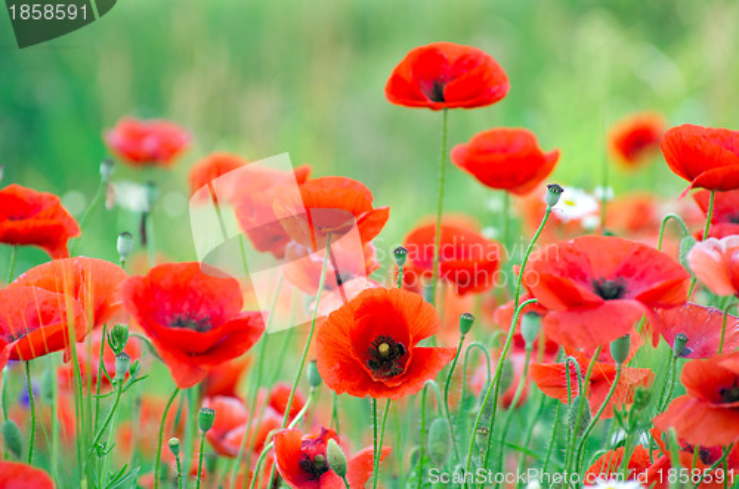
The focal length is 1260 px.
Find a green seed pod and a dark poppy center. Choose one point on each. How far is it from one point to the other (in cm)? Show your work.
Green seed pod: pixel (439, 442), depth ≈ 63.2 cm
Dark poppy center: pixel (386, 356), depth ≈ 63.3 cm
Gap across the image ≈ 5.0 cm
Depth gap = 63.3 − 63.2 = 0.1 cm
Straight-line distance = √(gap across the image² + depth gap²) = √(5.0² + 0.1²) = 5.0 cm
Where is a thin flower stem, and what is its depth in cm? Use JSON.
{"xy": [439, 210], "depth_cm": 72.0}
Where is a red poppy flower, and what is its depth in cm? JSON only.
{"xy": [602, 287], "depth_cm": 59.3}
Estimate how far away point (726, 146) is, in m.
0.643
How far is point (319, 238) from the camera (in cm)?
65.2
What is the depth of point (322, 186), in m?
0.637
